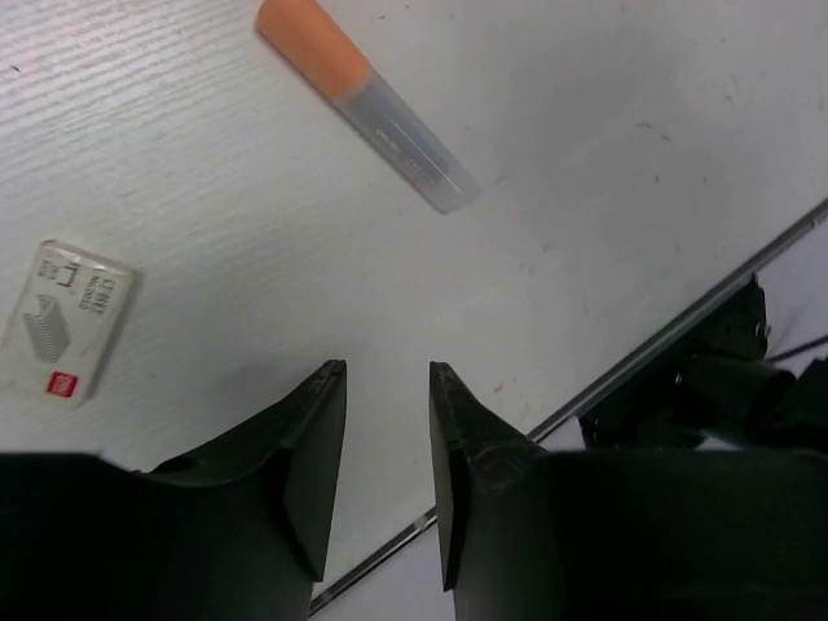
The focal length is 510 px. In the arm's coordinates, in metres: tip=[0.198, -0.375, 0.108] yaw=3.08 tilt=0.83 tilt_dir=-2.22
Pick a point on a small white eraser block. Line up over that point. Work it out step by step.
Small white eraser block: pixel (73, 298)
Going straight down, the gripper lands at: (285, 312)
Gap right in the image: about -0.080 m
Gap up in the image: about 0.017 m
Image right, in the arm's axes = (cos(yaw), sin(yaw)) = (cos(3.08), sin(3.08)) = (-0.998, 0.062)
Image up, in the arm's axes = (-sin(yaw), cos(yaw)) = (-0.062, -0.998)
Move = gap right * image right + gap up * image up = -0.080 * (-0.998, 0.062) + 0.017 * (-0.062, -0.998) = (0.079, -0.022) m
Goal = tip + move = (0.198, -0.375) + (0.079, -0.022) = (0.277, -0.397) m
Distance to move = sqrt(0.079^2 + (-0.022)^2) = 0.082 m
Lined up before the move (within 0.02 m)? 0.082 >= 0.02, so no
